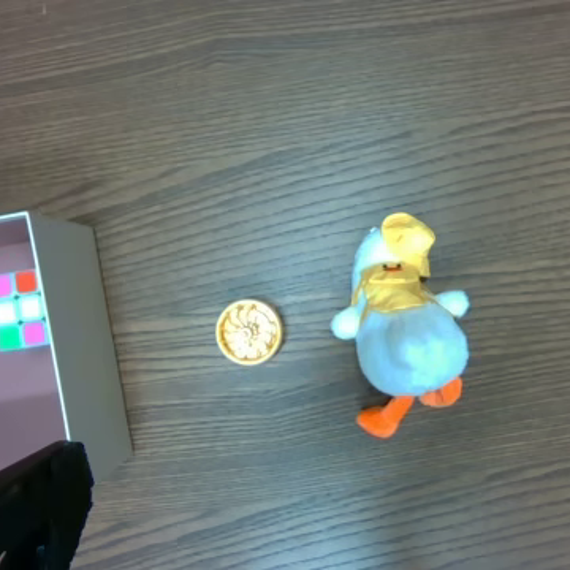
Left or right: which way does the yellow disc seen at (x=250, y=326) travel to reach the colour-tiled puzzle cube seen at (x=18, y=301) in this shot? Left
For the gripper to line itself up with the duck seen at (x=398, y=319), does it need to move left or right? Right
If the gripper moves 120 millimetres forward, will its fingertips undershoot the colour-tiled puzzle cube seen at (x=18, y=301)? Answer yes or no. Yes
